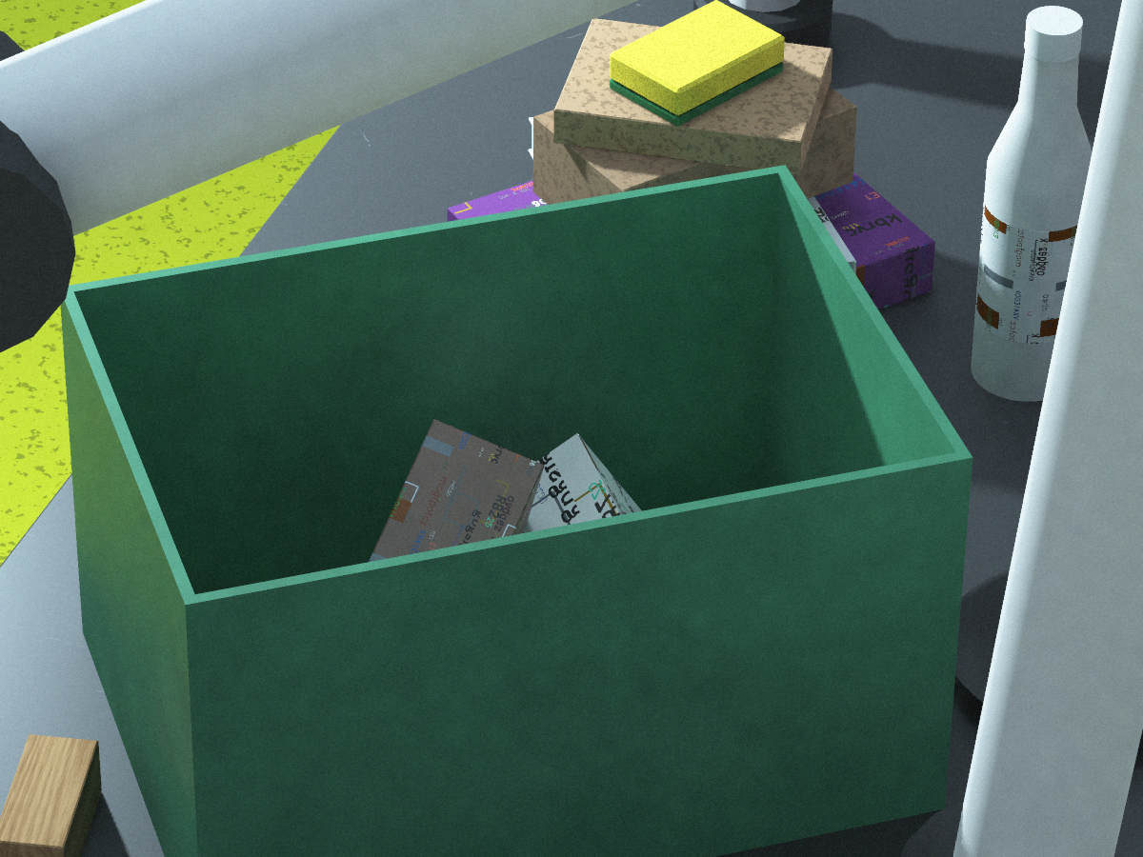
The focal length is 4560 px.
Work out how far the bottle at 1032,213 is from the camera's viewpoint. [metres]
=> 2.47 meters.
Does the sponge at 696,62 fall at a range of less than 3.3 meters from the camera? Return a boolean.
=> True
Depth check: is the surface at 470,672 in front of the surface at 1003,176 from the camera's point of view? Return a boolean.
=> True
